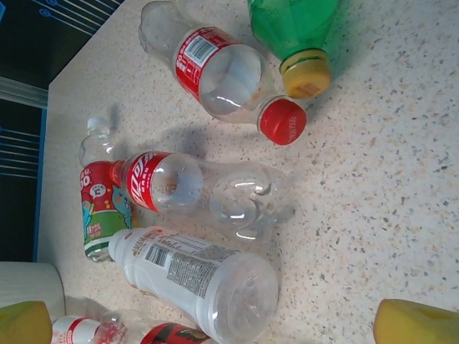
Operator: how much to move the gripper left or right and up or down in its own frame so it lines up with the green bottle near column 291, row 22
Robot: right 5.4 cm and up 8.1 cm
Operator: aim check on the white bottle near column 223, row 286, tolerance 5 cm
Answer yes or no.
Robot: no
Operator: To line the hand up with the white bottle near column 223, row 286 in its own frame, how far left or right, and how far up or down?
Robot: right 0.9 cm and down 7.8 cm
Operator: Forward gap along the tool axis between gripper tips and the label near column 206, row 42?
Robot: 22.3 cm
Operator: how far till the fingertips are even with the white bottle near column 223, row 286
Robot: 10.1 cm
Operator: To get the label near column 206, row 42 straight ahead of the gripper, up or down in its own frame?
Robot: up
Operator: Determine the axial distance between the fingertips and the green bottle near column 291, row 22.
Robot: 17.5 cm
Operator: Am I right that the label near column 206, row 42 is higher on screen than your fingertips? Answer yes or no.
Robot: yes
